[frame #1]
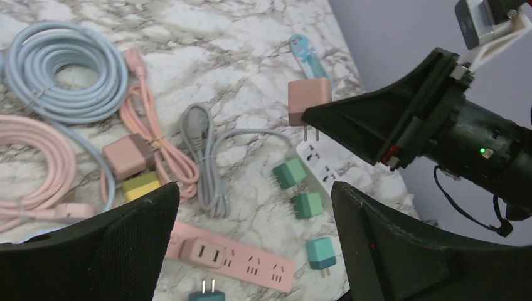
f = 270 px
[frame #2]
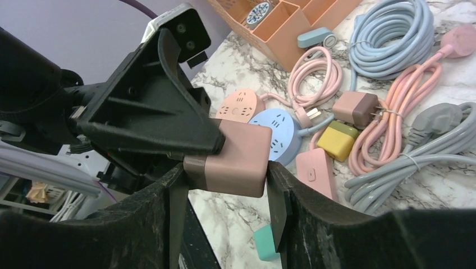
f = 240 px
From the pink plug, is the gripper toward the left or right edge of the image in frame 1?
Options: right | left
right
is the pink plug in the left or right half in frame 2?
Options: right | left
right
